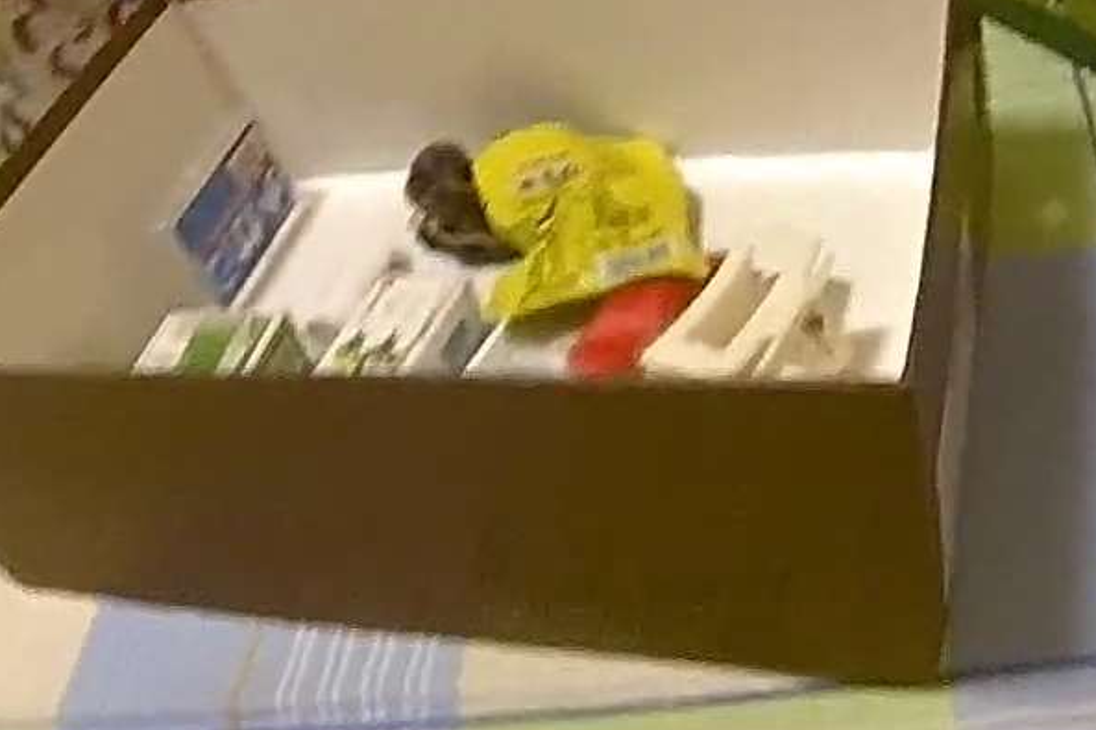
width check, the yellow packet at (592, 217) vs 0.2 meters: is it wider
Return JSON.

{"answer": false}

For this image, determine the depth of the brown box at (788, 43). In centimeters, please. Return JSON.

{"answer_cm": 49.8}

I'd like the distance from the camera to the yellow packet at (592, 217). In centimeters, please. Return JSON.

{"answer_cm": 51.0}

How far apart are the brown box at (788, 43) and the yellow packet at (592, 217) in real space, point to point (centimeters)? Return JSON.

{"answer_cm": 10.1}

